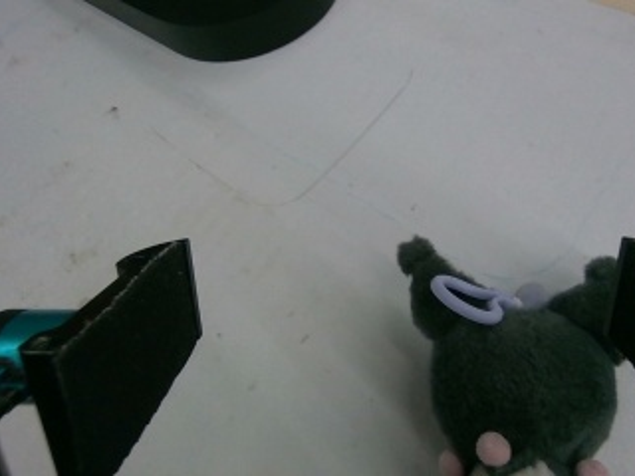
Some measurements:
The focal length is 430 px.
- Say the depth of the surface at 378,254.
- 8.6 inches.
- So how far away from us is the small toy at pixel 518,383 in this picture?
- 5.1 inches.
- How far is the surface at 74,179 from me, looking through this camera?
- 11.5 inches.
